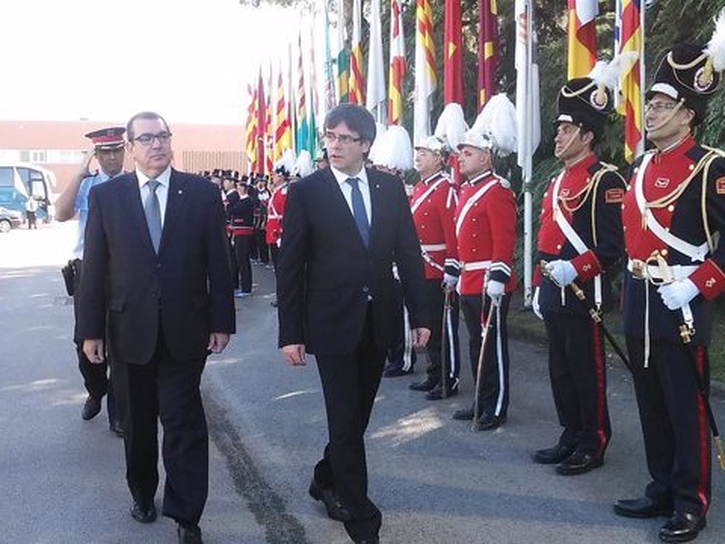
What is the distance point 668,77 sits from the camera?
4.03 metres

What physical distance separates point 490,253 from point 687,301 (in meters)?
2.29

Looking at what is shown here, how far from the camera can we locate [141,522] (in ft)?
14.5

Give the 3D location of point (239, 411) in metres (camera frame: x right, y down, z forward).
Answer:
(-0.96, 1.09, 6.65)

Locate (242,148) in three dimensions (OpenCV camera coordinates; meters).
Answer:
(-10.17, -10.43, 72.47)

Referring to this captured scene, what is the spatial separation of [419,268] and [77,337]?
1.82m

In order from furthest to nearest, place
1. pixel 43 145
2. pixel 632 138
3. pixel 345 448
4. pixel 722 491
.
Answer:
pixel 43 145 → pixel 632 138 → pixel 722 491 → pixel 345 448

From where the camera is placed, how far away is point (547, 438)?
229 inches

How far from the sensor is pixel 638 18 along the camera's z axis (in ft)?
24.9

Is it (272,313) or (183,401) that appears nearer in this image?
(183,401)

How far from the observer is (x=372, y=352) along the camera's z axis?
413 cm

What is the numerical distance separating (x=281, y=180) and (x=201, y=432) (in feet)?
35.6

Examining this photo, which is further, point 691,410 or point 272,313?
point 272,313

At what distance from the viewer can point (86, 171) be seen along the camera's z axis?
5.86 meters

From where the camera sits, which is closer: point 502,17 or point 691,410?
point 691,410

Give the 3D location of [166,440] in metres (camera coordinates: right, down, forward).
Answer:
(-0.94, 0.81, 4.13)

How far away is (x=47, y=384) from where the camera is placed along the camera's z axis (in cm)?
774

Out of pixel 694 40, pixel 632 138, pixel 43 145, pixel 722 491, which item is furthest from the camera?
pixel 43 145

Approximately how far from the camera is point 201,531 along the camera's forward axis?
424cm

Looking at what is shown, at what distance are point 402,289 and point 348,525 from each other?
1225 mm

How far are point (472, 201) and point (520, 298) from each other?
711 centimetres

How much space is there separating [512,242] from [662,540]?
234 centimetres

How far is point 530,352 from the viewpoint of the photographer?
8985mm
